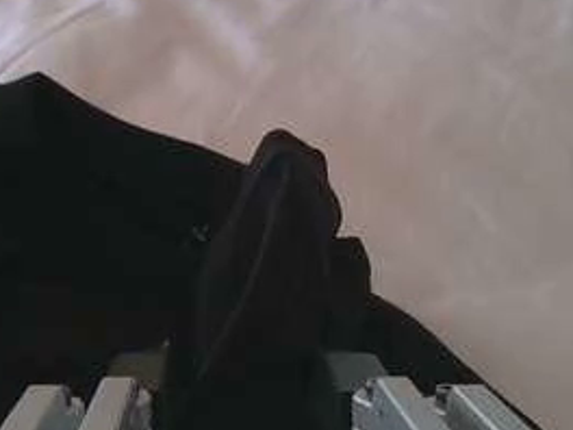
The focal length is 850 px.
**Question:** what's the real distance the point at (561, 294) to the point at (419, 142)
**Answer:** That's roughly 119 mm.

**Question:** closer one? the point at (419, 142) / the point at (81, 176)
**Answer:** The point at (81, 176).

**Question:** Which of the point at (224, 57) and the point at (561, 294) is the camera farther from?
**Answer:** The point at (224, 57) is the farther one.

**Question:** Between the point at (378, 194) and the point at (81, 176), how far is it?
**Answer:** Just about 138 mm.

